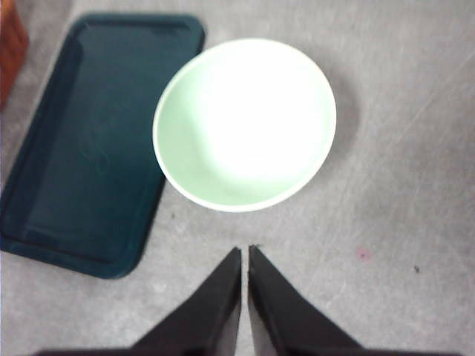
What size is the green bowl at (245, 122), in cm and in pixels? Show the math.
Real size ≈ 13.6 cm
Edge pixels: (159, 162), (330, 88)
Apparent size = √((330 - 159)² + (162 - 88)²) = 186 px
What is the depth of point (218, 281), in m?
0.096
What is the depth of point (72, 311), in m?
0.289
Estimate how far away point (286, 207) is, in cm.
27.7
